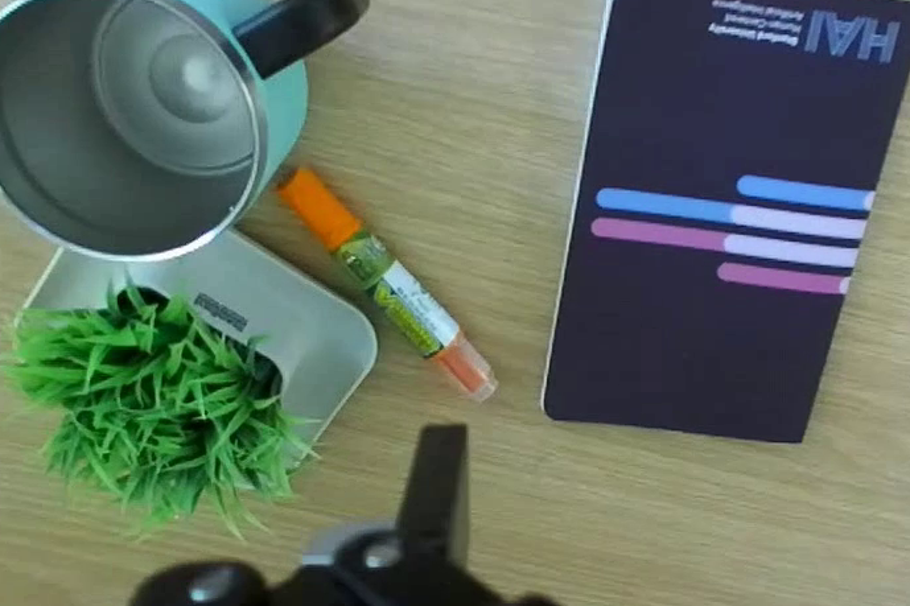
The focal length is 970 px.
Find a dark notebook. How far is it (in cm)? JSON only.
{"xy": [688, 354], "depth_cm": 44.8}
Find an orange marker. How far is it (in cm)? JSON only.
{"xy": [391, 287], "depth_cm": 41.7}
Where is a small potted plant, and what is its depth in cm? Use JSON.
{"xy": [160, 405], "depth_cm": 37.3}
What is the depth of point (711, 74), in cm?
39.7
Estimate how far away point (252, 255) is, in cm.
42.7
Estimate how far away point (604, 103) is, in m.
0.401
